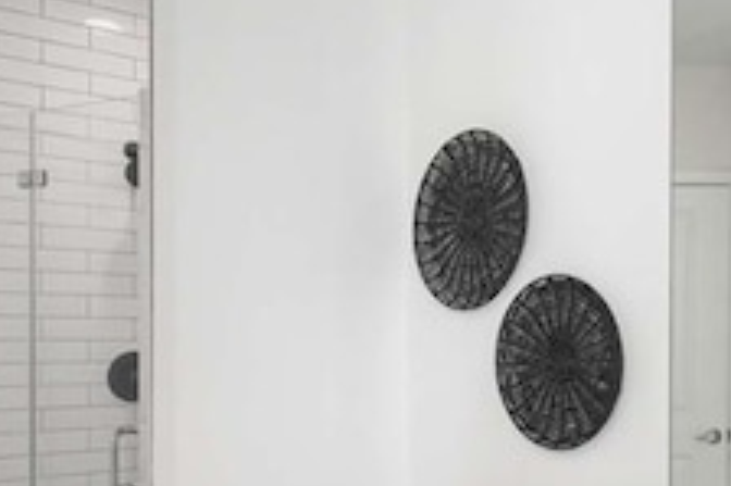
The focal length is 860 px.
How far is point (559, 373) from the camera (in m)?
1.878
